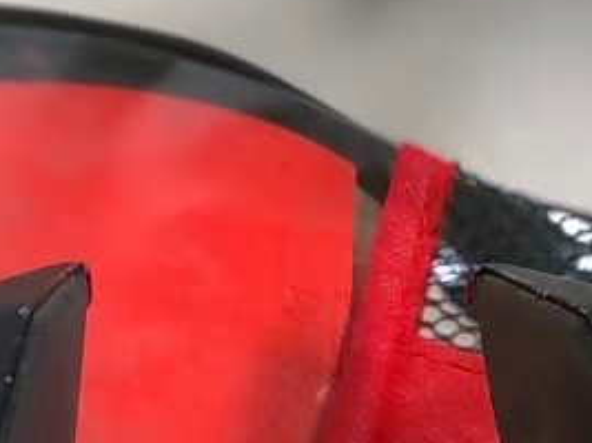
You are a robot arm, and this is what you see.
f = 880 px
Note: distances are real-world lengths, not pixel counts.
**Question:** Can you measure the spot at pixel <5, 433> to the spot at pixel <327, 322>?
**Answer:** Looks like 8.8cm.

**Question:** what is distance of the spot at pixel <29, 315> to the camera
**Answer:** Around 7.6cm.

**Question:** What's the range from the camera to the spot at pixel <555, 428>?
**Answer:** About 8.3cm from the camera.

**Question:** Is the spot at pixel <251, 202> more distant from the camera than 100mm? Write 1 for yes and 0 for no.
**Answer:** 1

